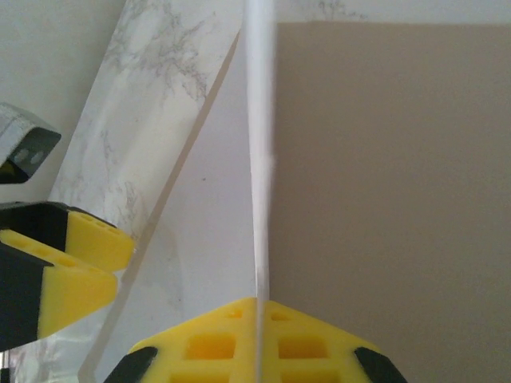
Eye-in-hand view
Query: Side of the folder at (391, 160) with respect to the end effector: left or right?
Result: Easy: right.
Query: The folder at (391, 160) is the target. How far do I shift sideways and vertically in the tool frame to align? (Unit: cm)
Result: It's 5.0 centimeters right and 3.4 centimeters up.
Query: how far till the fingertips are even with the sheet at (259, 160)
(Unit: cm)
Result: Approx. 9.3 centimeters.
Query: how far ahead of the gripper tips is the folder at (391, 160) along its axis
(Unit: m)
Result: Something like 0.043 meters.
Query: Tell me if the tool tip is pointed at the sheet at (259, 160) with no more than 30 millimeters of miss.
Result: yep
